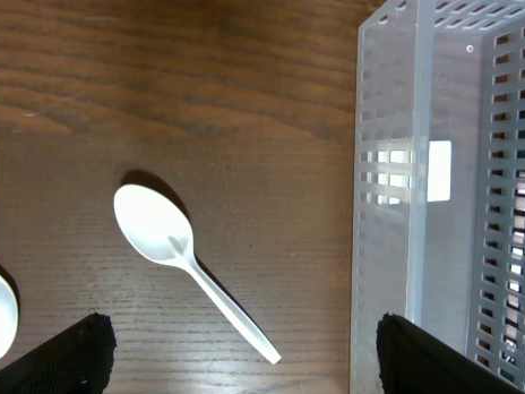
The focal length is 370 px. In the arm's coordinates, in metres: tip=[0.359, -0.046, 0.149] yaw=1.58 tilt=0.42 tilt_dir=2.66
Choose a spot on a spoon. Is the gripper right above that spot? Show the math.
Spoon: pixel (154, 224)
Going straight down, the gripper lands at: (193, 234)
Gap right in the picture ≈ -0.026 m
Gap up in the picture ≈ 0.007 m
Picture right, in the arm's axes = (cos(yaw), sin(yaw)) = (cos(1.58), sin(1.58)) = (-0.009, 1.000)
Picture up, in the arm's axes = (-sin(yaw), cos(yaw)) = (-1.000, -0.009)
Move = gap right × picture right + gap up × picture up = -0.026 × (-0.009, 1.000) + 0.007 × (-1.000, -0.009) = (-0.007, -0.026) m
New position = tip + move = (0.359, -0.046) + (-0.007, -0.026) = (0.352, -0.072) m
Length of the move = √((-0.007)² + (-0.026)²) = 0.027 m
Lined up (within 0.02 m)? 0.027 ≥ 0.02, so no
